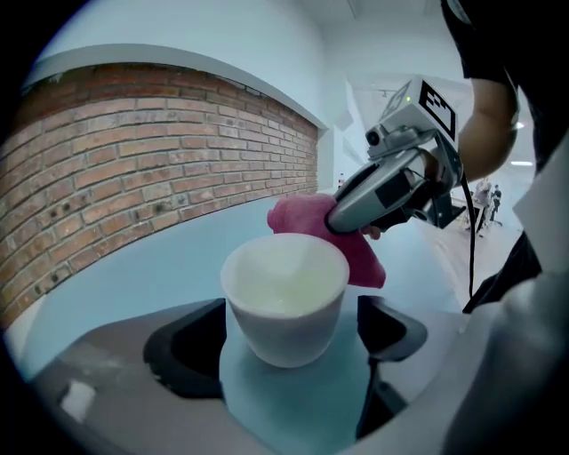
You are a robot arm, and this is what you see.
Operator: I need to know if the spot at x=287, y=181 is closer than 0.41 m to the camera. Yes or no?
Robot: No
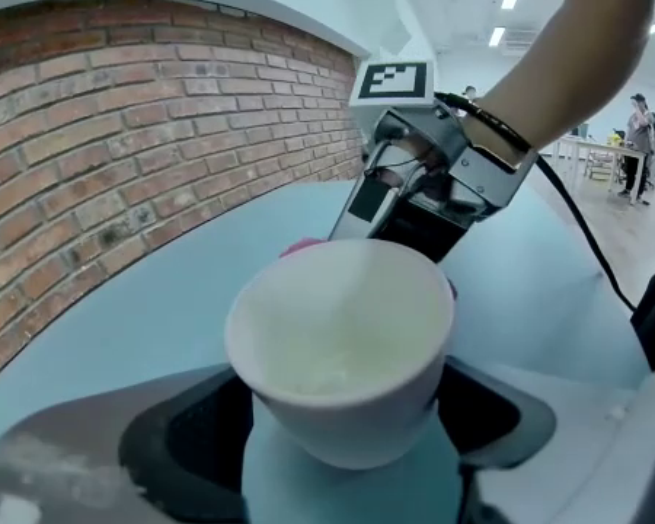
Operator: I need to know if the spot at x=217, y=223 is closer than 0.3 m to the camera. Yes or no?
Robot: No
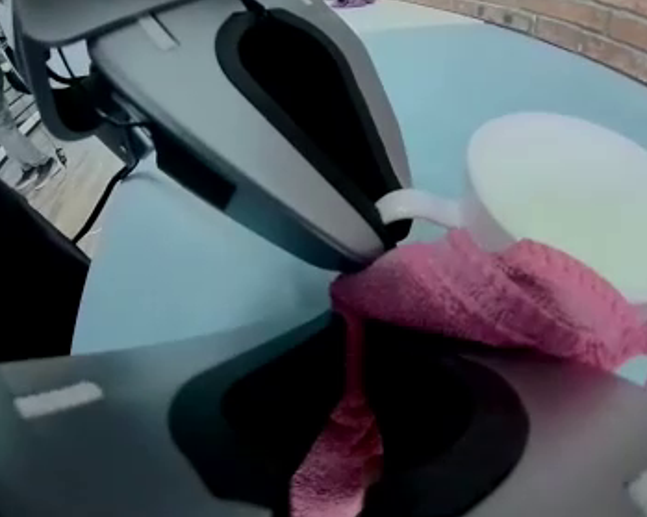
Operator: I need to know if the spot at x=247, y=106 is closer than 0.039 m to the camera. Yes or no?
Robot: No
